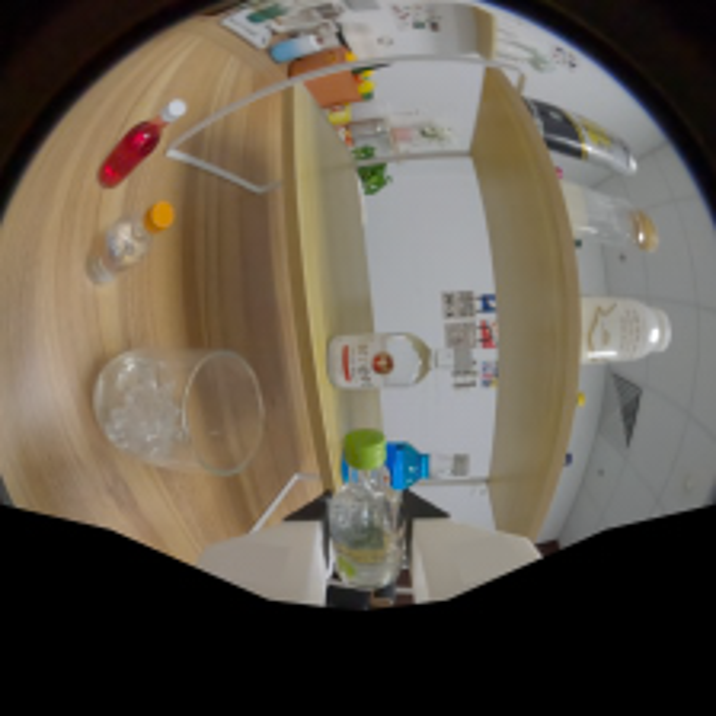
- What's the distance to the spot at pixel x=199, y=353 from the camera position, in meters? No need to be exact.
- 0.1 meters.
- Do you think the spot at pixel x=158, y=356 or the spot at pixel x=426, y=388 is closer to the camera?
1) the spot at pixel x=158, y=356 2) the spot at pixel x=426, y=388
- 1)
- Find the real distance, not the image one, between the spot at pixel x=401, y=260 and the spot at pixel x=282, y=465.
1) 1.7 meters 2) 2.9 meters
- 1)
